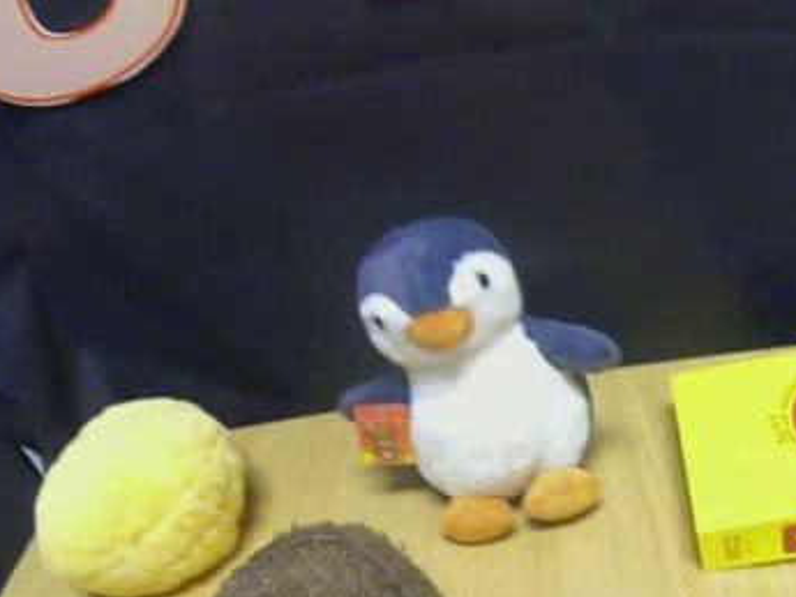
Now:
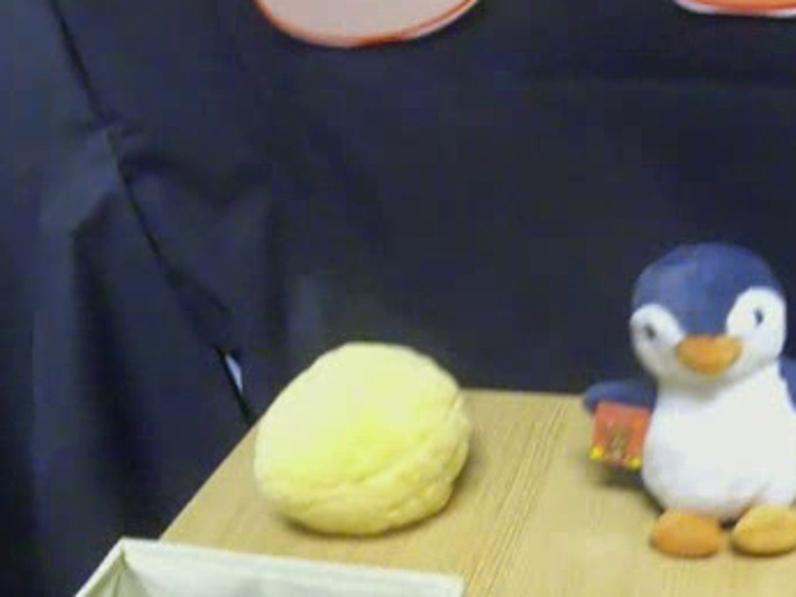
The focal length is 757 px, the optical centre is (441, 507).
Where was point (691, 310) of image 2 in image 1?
[411, 289]
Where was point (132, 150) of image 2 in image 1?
out of view
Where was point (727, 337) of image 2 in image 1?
[454, 308]
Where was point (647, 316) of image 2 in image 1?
[372, 307]
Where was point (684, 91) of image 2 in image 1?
[383, 80]
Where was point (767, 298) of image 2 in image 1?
[488, 260]
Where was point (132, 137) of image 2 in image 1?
out of view
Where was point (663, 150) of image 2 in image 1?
[376, 145]
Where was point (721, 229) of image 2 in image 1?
[451, 206]
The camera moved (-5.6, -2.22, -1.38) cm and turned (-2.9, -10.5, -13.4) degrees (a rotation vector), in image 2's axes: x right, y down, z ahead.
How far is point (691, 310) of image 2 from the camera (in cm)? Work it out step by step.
In image 1: (411, 289)
Lens distortion: too large to triangulate
Depth ~ 42.5 cm
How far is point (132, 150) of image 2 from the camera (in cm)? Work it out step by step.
In image 1: out of view, so can't triangulate
Depth ~ 79.1 cm
